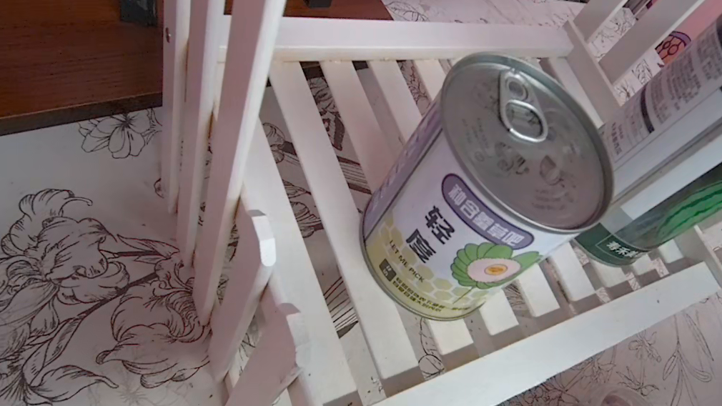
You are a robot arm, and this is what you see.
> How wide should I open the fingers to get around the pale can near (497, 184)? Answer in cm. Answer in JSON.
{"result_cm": 6.7}
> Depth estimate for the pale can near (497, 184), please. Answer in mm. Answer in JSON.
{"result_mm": 161}
